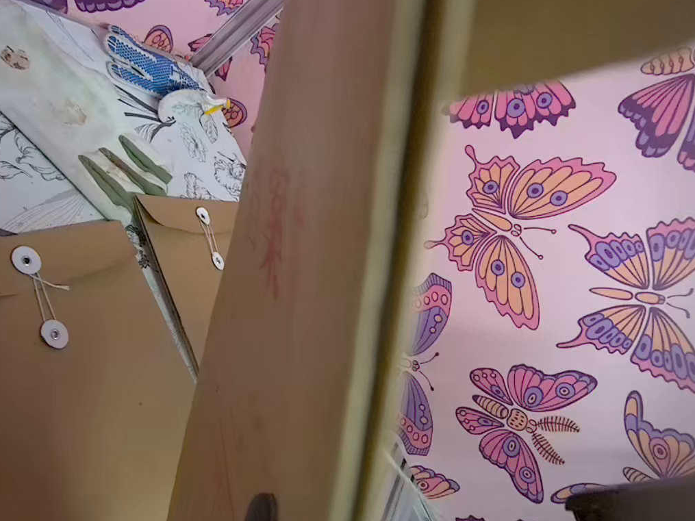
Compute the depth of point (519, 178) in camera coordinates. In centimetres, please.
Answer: 74.0 cm
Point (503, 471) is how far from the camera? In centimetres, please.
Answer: 80.8 cm
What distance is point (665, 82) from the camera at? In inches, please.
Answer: 26.5 in
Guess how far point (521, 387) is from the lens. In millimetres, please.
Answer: 782 mm
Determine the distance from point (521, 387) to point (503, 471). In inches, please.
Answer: 5.6 in
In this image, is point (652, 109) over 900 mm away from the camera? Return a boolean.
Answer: False
